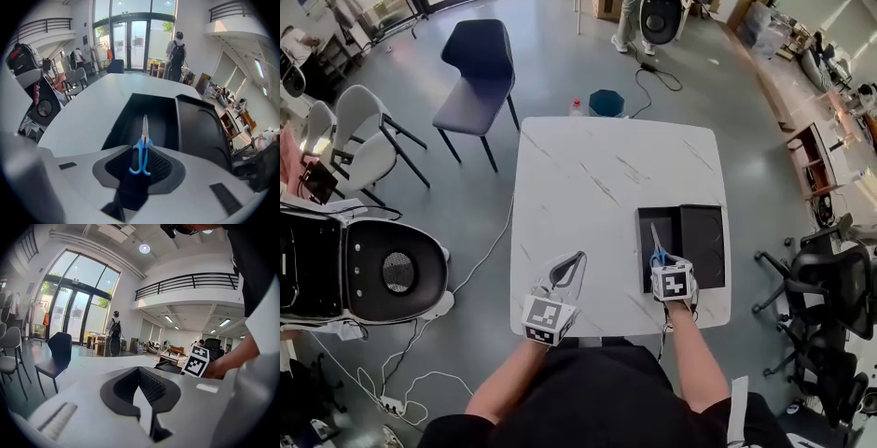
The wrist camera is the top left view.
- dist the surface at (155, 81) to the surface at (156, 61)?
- 179.1 cm
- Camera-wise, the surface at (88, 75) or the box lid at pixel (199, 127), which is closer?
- the box lid at pixel (199, 127)
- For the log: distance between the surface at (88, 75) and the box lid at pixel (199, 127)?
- 452.3 cm
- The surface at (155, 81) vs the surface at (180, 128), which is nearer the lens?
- the surface at (180, 128)
